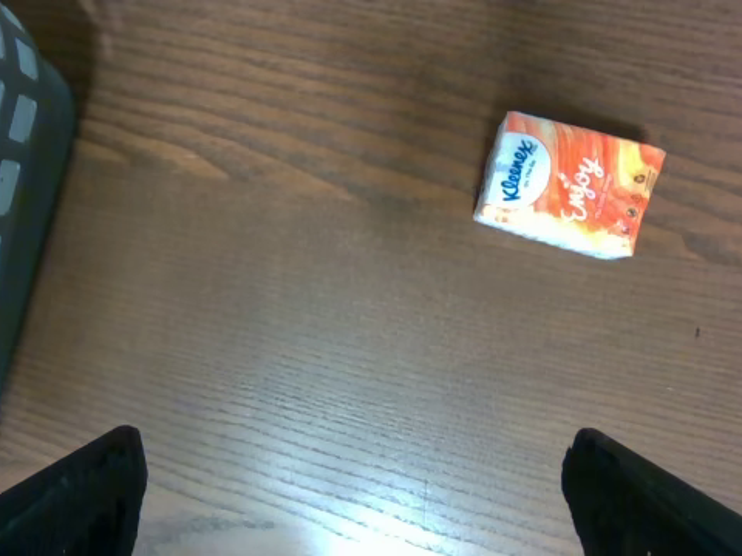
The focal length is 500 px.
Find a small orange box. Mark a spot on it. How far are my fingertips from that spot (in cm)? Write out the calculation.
Where the fingertips would meet: at (346, 457), depth ≈ 9.5 cm
Small orange box: at (569, 175), depth ≈ 23.0 cm
Forward = object depth - fingertip depth = 23.0 - 9.5 = 13.5 cm
Right of the fingertips ≈ 10.1 cm
Down from the fingertips ≈ -8.2 cm
Total distance = sqrt(forward^2 + right^2 + down^2) = sqrt(13.5^2 + 10.1^2 + (-8.2)^2) = 18.7 cm
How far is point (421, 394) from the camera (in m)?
0.269
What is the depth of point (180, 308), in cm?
28.3
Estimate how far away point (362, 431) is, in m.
0.273
